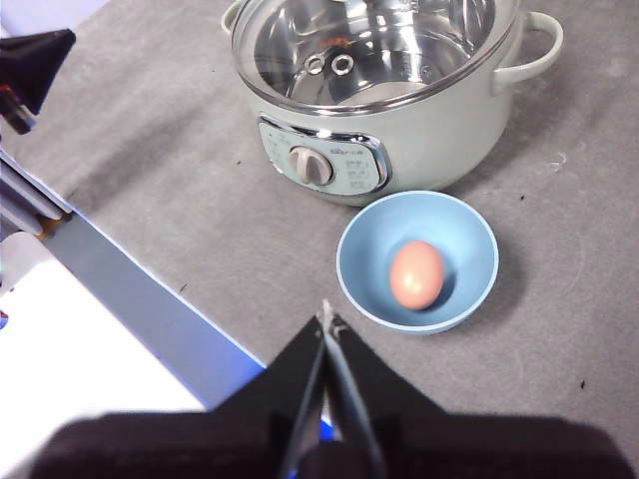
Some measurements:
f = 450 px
What's the camera's distance to the egg at <418, 274>? About 352 mm from the camera.
I want to know how far the spot at pixel <425, 69> is from the plate at <365, 285>. 246 mm or so.
What's the length of the vector from the egg at <418, 274> to the spot at pixel <262, 126>? Around 180 mm.
